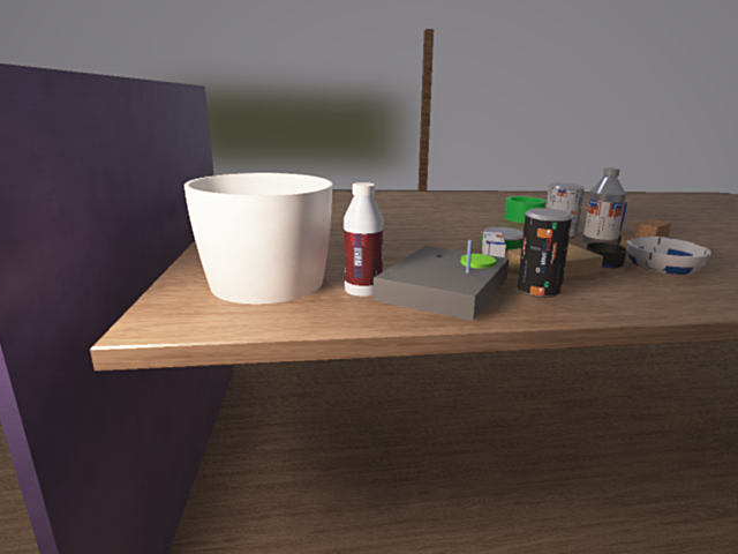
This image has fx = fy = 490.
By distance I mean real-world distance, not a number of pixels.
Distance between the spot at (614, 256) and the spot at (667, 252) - 6.4 inches
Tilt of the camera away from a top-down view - 70°
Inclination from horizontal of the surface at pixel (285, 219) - 86°
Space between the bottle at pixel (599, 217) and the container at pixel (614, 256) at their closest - 3.2 inches
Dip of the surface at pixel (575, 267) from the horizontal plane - 90°
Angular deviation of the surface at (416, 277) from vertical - 90°
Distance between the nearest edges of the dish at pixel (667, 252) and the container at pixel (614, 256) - 0.3 inches
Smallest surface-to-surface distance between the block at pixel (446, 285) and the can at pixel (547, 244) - 1.0 inches
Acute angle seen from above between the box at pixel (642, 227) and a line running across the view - 39°
